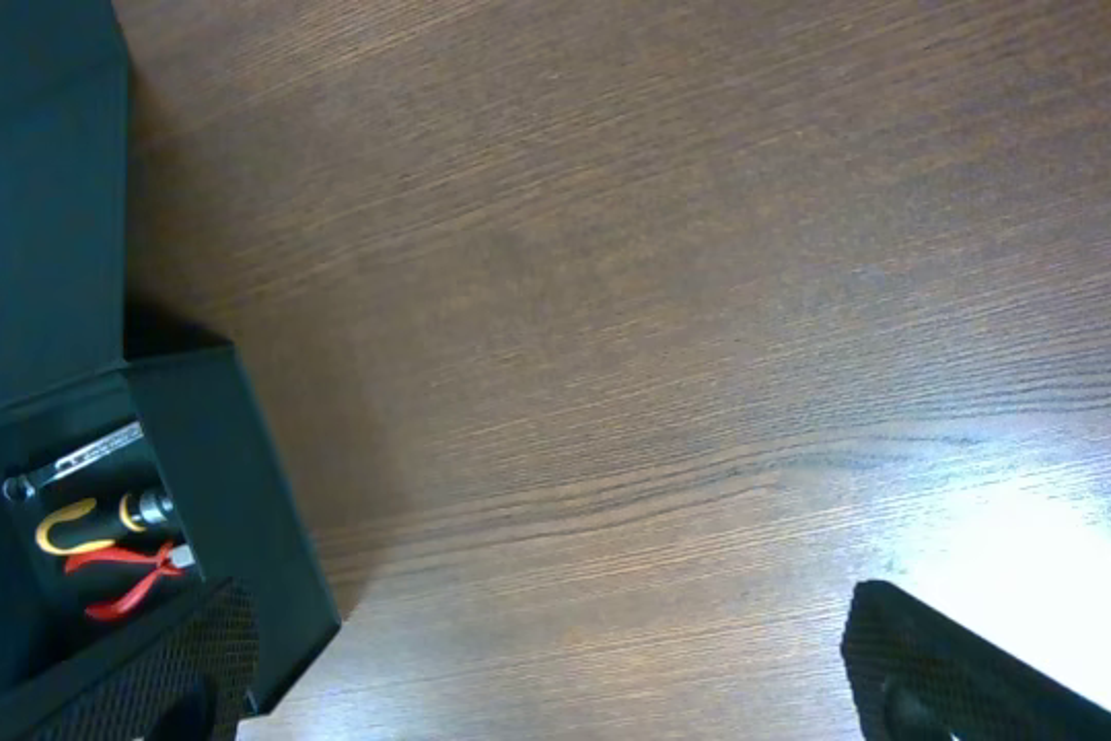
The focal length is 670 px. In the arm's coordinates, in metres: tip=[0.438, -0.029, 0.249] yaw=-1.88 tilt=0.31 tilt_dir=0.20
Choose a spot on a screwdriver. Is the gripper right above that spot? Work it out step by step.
Screwdriver: at (83, 527)
Going straight down, the gripper lands at: (628, 358)
Gap right in the picture ≈ -0.311 m
Gap up in the picture ≈ -0.105 m
Picture right, in the arm's axes = (cos(yaw), sin(yaw)) = (cos(-1.88), sin(-1.88)) = (-0.304, -0.953)
Picture up, in the arm's axes = (-sin(yaw), cos(yaw)) = (0.953, -0.304)
Move = gap right * picture right + gap up * picture up = -0.311 * (-0.304, -0.953) + (-0.105) * (0.953, -0.304) = (-0.006, 0.328) m
Target = tip + move = (0.438, -0.029) + (-0.006, 0.328) = (0.432, 0.299) m
Distance to move = sqrt((-0.006)^2 + 0.328^2) = 0.328 m
Lined up (within 0.02 m)? 0.328 >= 0.02, so no
